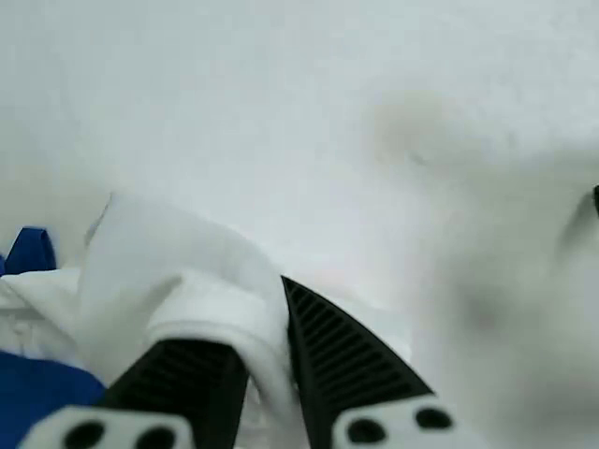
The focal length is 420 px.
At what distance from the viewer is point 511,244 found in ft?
0.87

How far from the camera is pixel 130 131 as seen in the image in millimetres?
290

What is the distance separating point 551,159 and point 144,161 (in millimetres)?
262

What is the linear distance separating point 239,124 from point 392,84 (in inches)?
4.02

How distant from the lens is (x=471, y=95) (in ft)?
0.86

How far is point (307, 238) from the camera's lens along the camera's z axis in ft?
0.92

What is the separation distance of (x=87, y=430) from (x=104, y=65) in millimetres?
275

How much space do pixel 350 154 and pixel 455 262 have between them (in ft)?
0.32

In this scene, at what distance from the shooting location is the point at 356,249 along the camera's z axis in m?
0.28

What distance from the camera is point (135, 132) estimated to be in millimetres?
289

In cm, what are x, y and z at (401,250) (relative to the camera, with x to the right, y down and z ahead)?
(6.7, 1.6, 27.4)

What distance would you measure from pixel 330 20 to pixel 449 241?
160 millimetres

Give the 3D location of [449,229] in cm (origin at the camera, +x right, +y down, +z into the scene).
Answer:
(9.6, 0.2, 27.0)

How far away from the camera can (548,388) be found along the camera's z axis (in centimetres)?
26.7

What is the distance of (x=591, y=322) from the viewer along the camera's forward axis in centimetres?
26.1

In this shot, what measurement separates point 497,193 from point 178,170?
208 millimetres

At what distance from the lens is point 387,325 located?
0.27m

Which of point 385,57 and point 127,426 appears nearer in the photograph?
point 127,426

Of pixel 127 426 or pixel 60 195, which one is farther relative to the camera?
pixel 60 195

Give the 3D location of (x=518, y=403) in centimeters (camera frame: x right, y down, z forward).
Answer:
(14.0, 11.3, 27.0)
